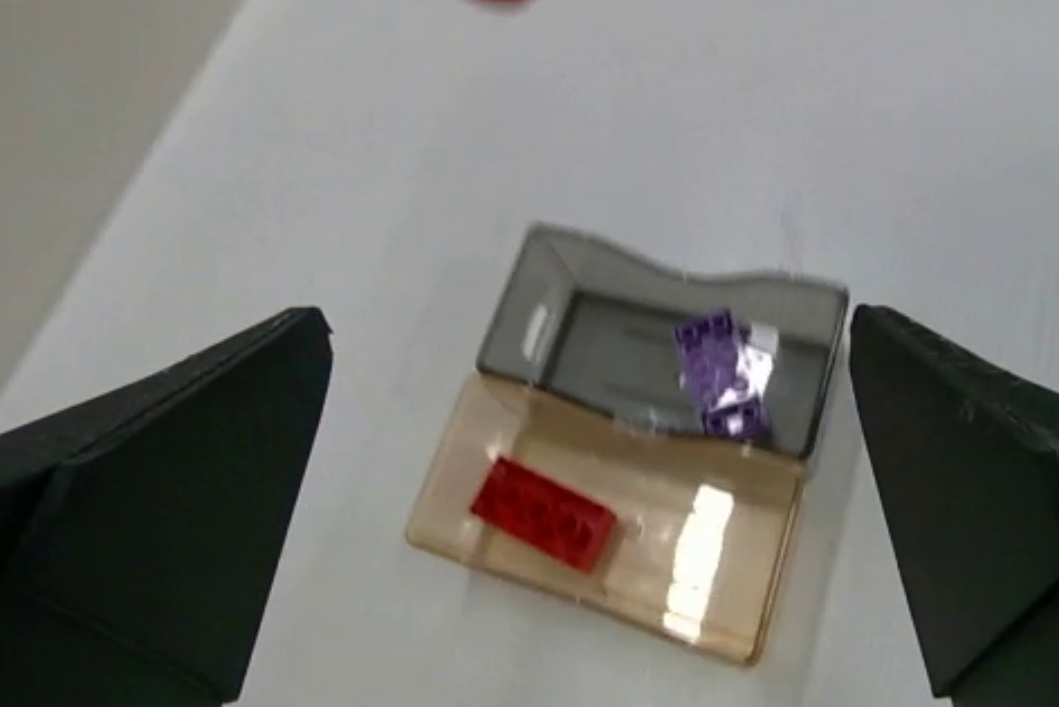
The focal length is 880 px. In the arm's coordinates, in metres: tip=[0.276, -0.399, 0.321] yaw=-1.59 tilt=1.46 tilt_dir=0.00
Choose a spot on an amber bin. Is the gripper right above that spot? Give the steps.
Amber bin: at (723, 589)
Where the gripper would land: (770, 610)
Error right in the image ≈ -0.021 m
Error up in the image ≈ 0.012 m
Image right, in the arm's axes = (cos(yaw), sin(yaw)) = (cos(-1.59), sin(-1.59)) = (-0.019, -1.000)
Image up, in the arm's axes = (-sin(yaw), cos(yaw)) = (1.000, -0.019)
Move = error right × image right + error up × image up = -0.021 × (-0.019, -1.000) + 0.012 × (1.000, -0.019) = (0.012, 0.021) m
Goal = tip + move = (0.276, -0.399) + (0.012, 0.021) = (0.288, -0.378) m
Distance to move = √(0.012² + 0.021²) = 0.024 m
Lined up (within 0.02 m)? 0.024 ≥ 0.02, so no
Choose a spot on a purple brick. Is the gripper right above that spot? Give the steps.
Purple brick: at (723, 373)
Where the gripper would land: (770, 610)
Error right in the image ≈ -0.010 m
Error up in the image ≈ 0.106 m
Image right, in the arm's axes = (cos(yaw), sin(yaw)) = (cos(-1.59), sin(-1.59)) = (-0.019, -1.000)
Image up, in the arm's axes = (-sin(yaw), cos(yaw)) = (1.000, -0.019)
Move = error right × image right + error up × image up = -0.010 × (-0.019, -1.000) + 0.106 × (1.000, -0.019) = (0.106, 0.008) m
Goal = tip + move = (0.276, -0.399) + (0.106, 0.008) = (0.382, -0.391) m
Distance to move = √(0.106² + 0.008²) = 0.106 m
Lined up (within 0.02 m)? 0.106 ≥ 0.02, so no
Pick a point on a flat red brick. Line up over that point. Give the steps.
Flat red brick: at (546, 512)
Where the gripper would land: (770, 610)
Error right in the image ≈ -0.100 m
Error up in the image ≈ 0.046 m
Image right, in the arm's axes = (cos(yaw), sin(yaw)) = (cos(-1.59), sin(-1.59)) = (-0.019, -1.000)
Image up, in the arm's axes = (-sin(yaw), cos(yaw)) = (1.000, -0.019)
Move = error right × image right + error up × image up = -0.100 × (-0.019, -1.000) + 0.046 × (1.000, -0.019) = (0.048, 0.099) m
Goal = tip + move = (0.276, -0.399) + (0.048, 0.099) = (0.324, -0.300) m
Distance to move = √(0.048² + 0.099²) = 0.110 m
Already lined up (within 0.02 m)? 0.110 ≥ 0.02, so no
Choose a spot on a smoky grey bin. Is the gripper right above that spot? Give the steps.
Smoky grey bin: at (568, 331)
Where the gripper would land: (770, 610)
Error right in the image ≈ -0.095 m
Error up in the image ≈ 0.147 m
Image right, in the arm's axes = (cos(yaw), sin(yaw)) = (cos(-1.59), sin(-1.59)) = (-0.019, -1.000)
Image up, in the arm's axes = (-sin(yaw), cos(yaw)) = (1.000, -0.019)
Move = error right × image right + error up × image up = -0.095 × (-0.019, -1.000) + 0.147 × (1.000, -0.019) = (0.149, 0.092) m
Goal = tip + move = (0.276, -0.399) + (0.149, 0.092) = (0.425, -0.307) m
Distance to move = √(0.149² + 0.092²) = 0.175 m
Lined up (within 0.02 m)? 0.175 ≥ 0.02, so no
